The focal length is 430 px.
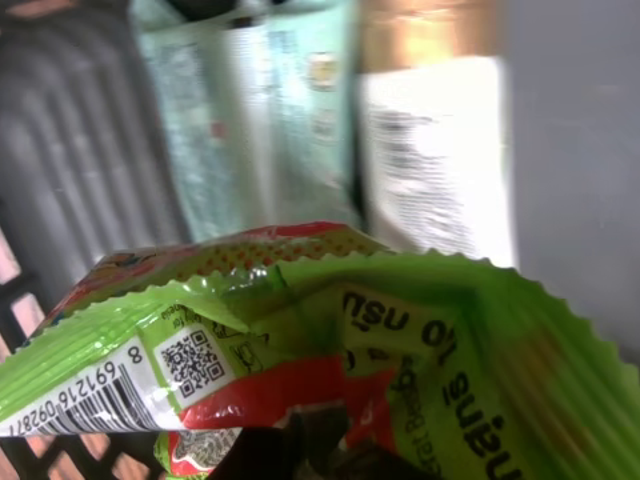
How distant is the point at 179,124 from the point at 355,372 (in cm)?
11.5

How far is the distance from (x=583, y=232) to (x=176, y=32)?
20.0cm

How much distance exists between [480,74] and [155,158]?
135 mm

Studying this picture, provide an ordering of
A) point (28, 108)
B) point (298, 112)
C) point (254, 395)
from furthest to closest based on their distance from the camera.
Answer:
point (28, 108), point (298, 112), point (254, 395)

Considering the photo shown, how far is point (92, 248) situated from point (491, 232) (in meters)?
0.175

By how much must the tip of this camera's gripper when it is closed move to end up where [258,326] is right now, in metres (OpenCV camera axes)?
(-0.014, -0.015, 0.001)

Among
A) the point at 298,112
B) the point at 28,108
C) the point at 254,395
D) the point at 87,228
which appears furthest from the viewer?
the point at 87,228

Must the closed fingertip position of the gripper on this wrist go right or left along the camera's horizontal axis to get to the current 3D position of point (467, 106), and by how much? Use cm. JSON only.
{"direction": "right", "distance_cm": 4.8}

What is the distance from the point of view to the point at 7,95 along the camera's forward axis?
0.564 ft

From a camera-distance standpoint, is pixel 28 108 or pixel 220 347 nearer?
pixel 220 347

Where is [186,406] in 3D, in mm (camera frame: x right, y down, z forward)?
(-30, 37, 96)

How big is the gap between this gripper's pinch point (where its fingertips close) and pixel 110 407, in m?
0.047

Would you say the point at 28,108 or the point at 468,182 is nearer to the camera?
the point at 468,182

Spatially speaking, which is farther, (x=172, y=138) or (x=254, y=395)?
(x=172, y=138)

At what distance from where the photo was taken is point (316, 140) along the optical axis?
15.3 cm

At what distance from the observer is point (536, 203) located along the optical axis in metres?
0.204

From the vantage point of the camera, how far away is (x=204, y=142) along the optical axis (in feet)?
0.514

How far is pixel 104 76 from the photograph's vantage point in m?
0.176

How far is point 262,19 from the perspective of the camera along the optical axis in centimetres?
14.0

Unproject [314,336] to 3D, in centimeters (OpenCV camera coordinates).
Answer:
(-0.1, 2.1, 9.5)

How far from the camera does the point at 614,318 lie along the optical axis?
0.225 m

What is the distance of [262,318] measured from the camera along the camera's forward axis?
0.314ft

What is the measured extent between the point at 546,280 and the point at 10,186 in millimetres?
252

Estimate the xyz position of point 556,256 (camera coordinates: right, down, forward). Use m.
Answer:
(0.118, 0.008, 0.213)

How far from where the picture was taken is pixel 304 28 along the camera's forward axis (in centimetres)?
14.0

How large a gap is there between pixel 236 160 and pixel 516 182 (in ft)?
0.425
